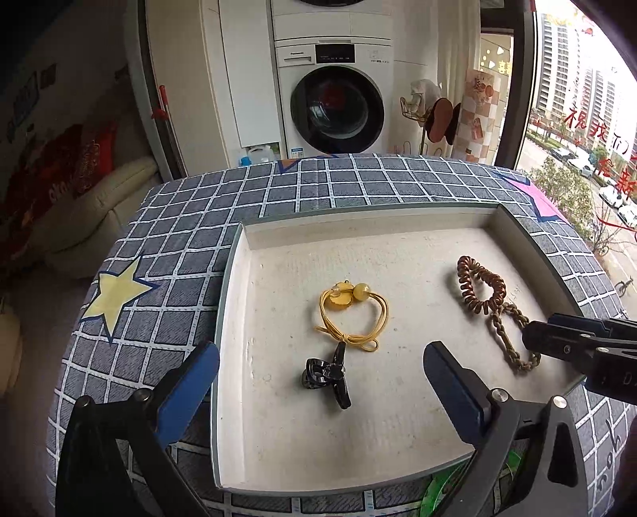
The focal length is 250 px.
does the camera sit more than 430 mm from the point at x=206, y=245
No
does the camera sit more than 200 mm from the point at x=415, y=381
No
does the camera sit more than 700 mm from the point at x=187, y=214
No
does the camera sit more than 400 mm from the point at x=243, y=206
No
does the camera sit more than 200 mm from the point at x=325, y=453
No
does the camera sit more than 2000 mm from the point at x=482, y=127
No
